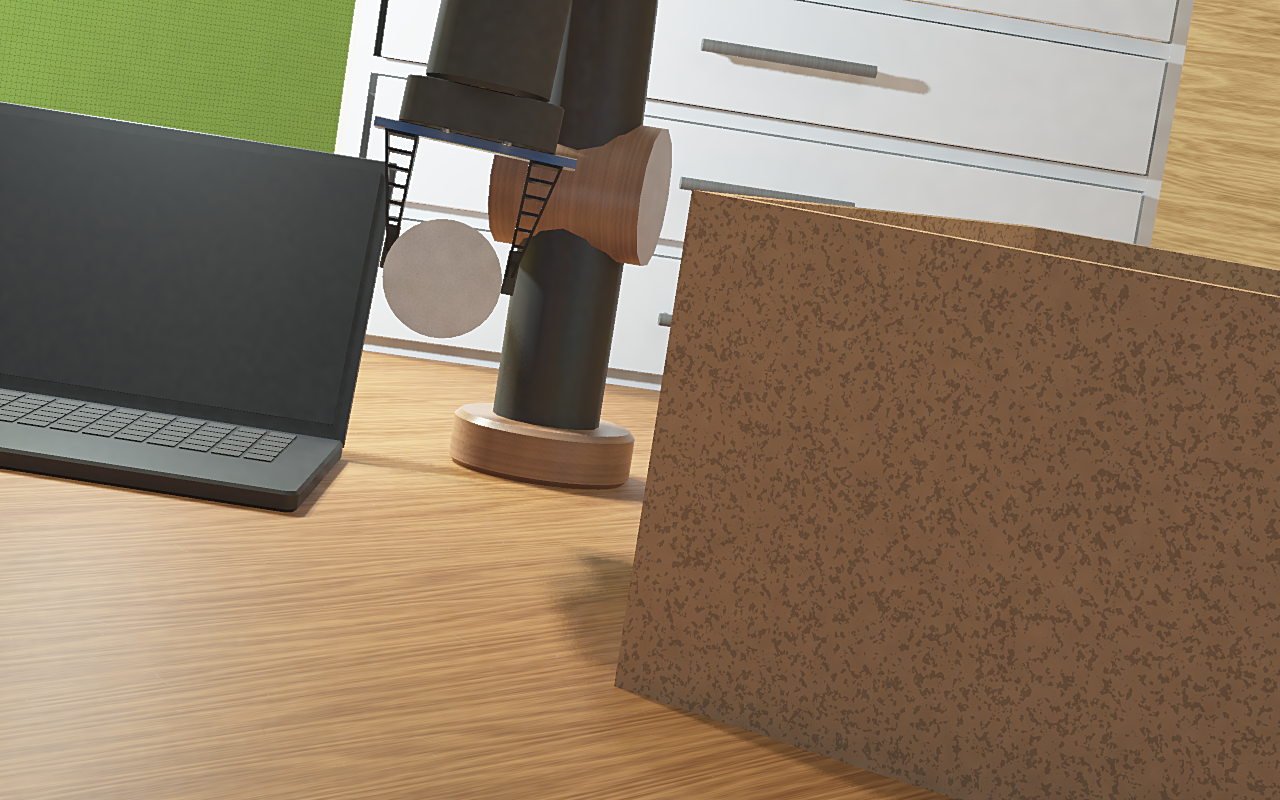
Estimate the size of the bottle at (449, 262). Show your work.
Actual size ≈ 6.0 cm
Endpoints: (415, 331), (468, 225)
Size in the image = √((468 − 415)² + (331 − 225)²) = 119 px
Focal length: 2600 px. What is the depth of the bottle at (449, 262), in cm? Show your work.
Distance from the camera = focal length × actual size ÷ size in the image = 2600 × 6.0 ÷ 119 = 131.1 cm
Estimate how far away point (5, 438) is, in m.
1.456
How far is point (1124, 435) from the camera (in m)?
0.992
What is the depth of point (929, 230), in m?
1.252
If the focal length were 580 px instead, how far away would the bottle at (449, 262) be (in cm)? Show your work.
Distance from the camera = focal length × actual size ÷ size in the image = 580 × 6.0 ÷ 119 = 29.2 cm
